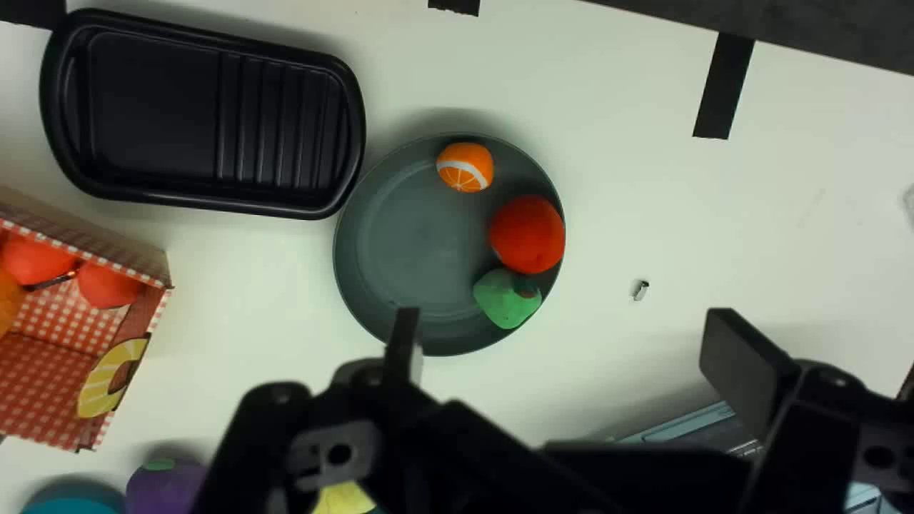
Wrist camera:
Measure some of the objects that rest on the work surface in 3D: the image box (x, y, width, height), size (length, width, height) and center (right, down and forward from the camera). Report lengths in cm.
1. black baking tray: [39, 9, 327, 210]; [25.1, 14.9, 2.6]; [-21.3, -11.8, 46.6] cm
2. yellow toy fruit: [436, 143, 58, 50]; [4.9, 4.5, 5.6]; [0.3, -9.1, 51.7] cm

